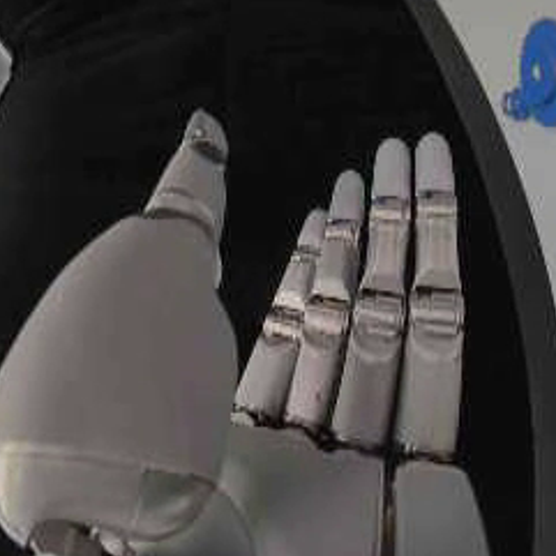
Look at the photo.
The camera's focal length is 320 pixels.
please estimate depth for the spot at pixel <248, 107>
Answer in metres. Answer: 0.761
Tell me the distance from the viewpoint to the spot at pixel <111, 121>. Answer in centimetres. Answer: 83.0
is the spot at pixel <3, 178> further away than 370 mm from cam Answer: Yes.
